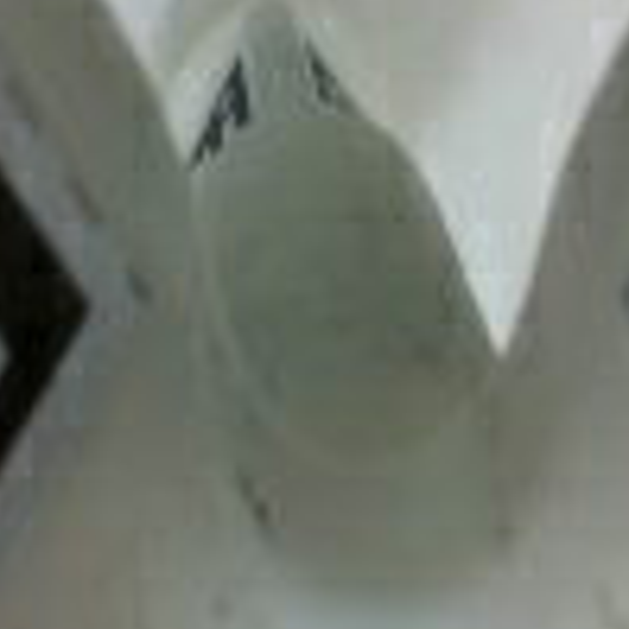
In terms of depth, which comes first from the camera: the surface at (x=530, y=435) or the surface at (x=505, y=212)?
[a] the surface at (x=530, y=435)
[b] the surface at (x=505, y=212)
a
For this image, determine the depth of the surface at (x=3, y=460).
[a] 10.9 cm
[b] 6.4 cm
b
Taking the surface at (x=543, y=619) as the reference, how far behind it is the surface at (x=409, y=85) in depth?
[a] 65.2 cm
[b] 35.8 cm
[c] 10.8 cm
[d] 19.6 cm
c
Checking: how far is the surface at (x=530, y=435) from the surface at (x=505, y=212)?
[a] 5.5 cm
[b] 12.0 cm
[c] 2.5 cm
[d] 1.2 cm
b
Range to the surface at (x=34, y=250)?
[a] 0.7 cm
[b] 3.0 cm
[c] 6.1 cm
[d] 1.5 cm
c
Where along the depth axis is the surface at (x=473, y=574), counting from the camera?
[a] 4.4 cm
[b] 6.8 cm
[c] 10.4 cm
b
how far the surface at (x=543, y=619) from the surface at (x=409, y=85)
[a] 43.1 cm
[b] 22.1 cm
[c] 84.3 cm
[d] 11.3 cm
d
